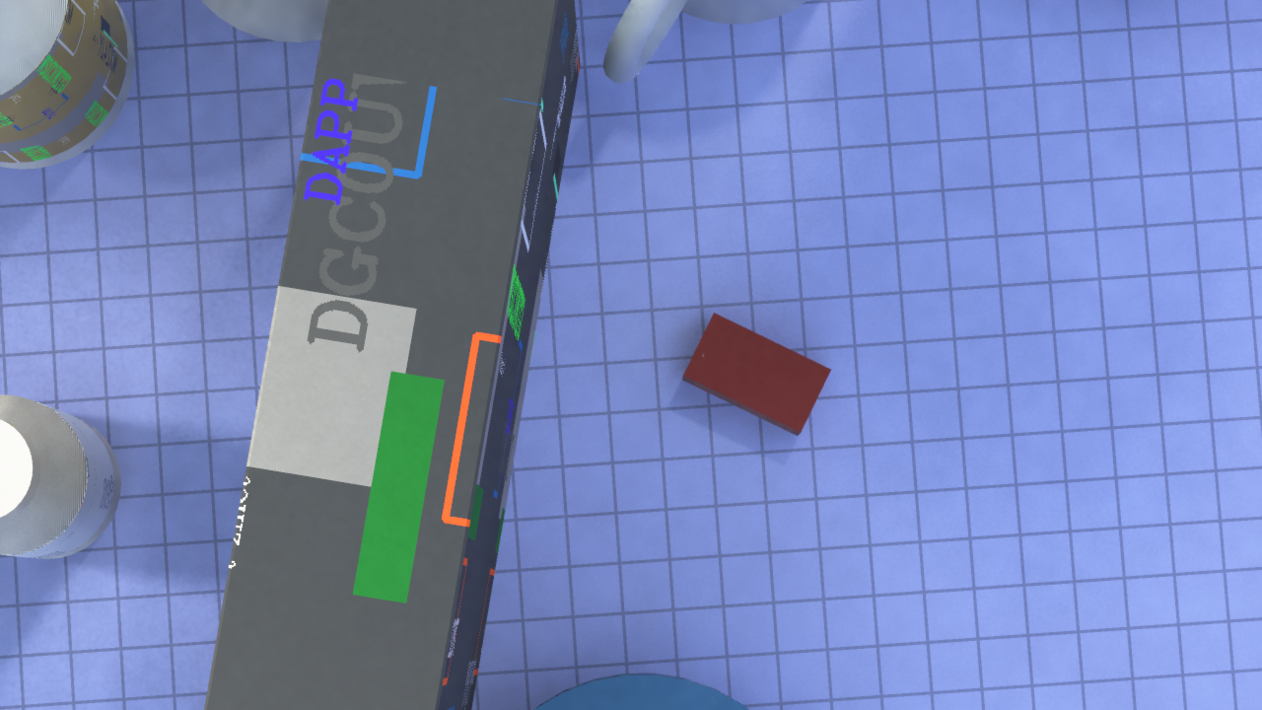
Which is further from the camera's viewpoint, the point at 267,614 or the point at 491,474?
the point at 491,474

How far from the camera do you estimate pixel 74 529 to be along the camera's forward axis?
0.990 metres

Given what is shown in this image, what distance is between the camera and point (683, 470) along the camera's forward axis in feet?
3.425

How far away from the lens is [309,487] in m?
0.846

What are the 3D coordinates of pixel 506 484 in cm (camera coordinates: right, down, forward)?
(-3.8, 4.0, 102.0)

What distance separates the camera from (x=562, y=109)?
0.982m

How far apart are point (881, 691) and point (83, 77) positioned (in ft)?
1.015

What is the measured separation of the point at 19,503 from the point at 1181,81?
1.273ft

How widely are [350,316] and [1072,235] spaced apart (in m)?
0.292

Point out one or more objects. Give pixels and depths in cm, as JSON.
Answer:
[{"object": "block", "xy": [756, 374], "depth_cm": 102.7}]

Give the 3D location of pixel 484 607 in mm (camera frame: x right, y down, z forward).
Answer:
(-44, 77, 1010)

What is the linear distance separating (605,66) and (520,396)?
0.104 metres

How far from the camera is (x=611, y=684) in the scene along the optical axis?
99.1 centimetres

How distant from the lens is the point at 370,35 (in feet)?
2.806

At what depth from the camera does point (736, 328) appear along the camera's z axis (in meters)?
1.028

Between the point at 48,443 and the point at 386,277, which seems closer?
the point at 386,277

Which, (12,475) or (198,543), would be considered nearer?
(12,475)

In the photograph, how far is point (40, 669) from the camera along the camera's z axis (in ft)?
3.409
